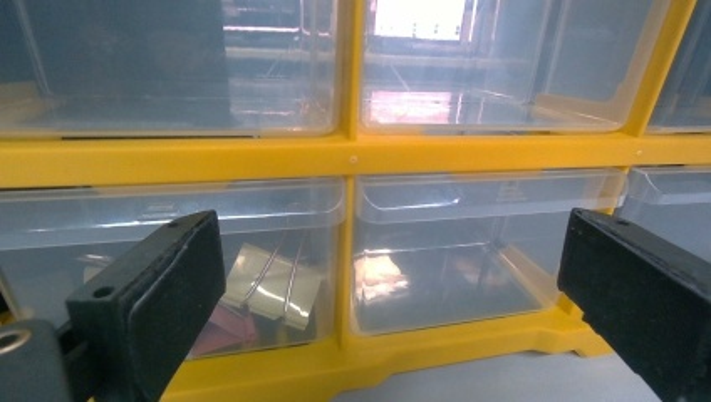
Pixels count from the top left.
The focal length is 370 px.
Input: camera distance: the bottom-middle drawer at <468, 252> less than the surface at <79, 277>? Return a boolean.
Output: False
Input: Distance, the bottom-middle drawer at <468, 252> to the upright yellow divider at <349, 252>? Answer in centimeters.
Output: 5.7 centimetres
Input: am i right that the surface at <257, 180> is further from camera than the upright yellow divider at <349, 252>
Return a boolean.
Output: False
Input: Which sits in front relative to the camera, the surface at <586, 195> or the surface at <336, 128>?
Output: The surface at <336, 128>
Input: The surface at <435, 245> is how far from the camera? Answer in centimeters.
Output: 15.6 centimetres
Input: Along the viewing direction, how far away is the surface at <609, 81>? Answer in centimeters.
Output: 14.2 centimetres
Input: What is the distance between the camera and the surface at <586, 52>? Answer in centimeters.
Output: 13.6 centimetres
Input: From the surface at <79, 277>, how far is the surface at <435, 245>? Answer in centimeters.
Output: 12.6 centimetres
